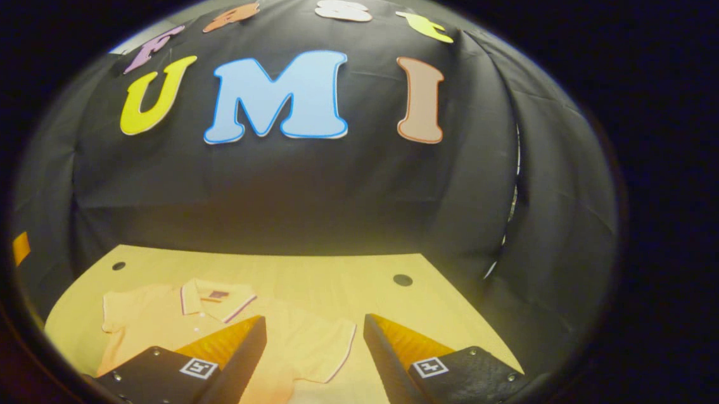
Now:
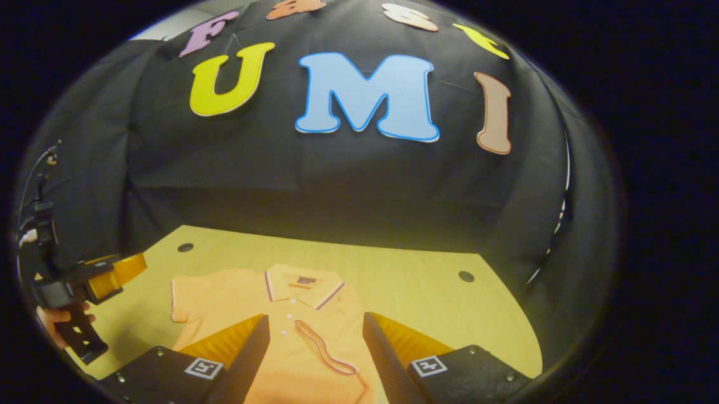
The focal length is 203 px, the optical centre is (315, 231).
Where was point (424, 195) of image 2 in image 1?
[340, 196]
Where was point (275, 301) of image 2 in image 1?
[186, 314]
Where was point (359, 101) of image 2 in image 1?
[263, 104]
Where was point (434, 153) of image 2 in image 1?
[346, 149]
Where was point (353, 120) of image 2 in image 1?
[256, 125]
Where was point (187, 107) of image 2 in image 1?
[118, 126]
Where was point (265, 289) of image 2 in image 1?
[179, 303]
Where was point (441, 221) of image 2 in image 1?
[366, 222]
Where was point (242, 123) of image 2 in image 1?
[162, 138]
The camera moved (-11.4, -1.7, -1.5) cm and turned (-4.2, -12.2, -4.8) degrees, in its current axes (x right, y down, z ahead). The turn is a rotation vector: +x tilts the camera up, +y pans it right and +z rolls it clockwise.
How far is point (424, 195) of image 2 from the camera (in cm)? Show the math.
Same point in image 1: (340, 196)
Lens distortion: too large to triangulate
Depth ~ 47.9 cm
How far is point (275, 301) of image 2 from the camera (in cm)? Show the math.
Same point in image 1: (186, 314)
Lens distortion: too large to triangulate
Depth ~ 38.1 cm
